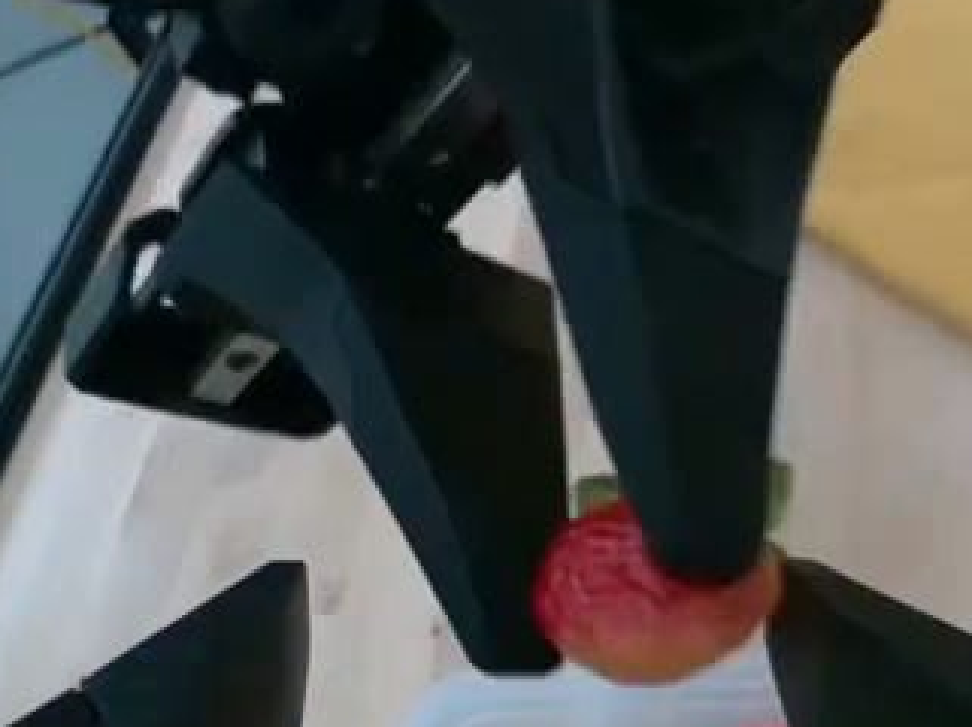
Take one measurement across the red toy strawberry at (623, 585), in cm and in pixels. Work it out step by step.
True span ~ 2.2 cm
Opposite edges: (546, 552), (746, 637)
Apparent span = sqrt((746 - 546)**2 + (637 - 552)**2) = 217 px
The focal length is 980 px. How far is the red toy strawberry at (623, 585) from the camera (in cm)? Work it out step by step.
Distance from the camera = focal length * true span / apparent span = 980 * 2.2 / 217 = 9.9 cm
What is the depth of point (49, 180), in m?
2.609
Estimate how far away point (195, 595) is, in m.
0.422
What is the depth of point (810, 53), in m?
0.122
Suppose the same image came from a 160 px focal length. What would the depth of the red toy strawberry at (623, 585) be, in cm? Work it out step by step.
Distance from the camera = focal length * true span / apparent span = 160 * 2.2 / 217 = 1.6 cm
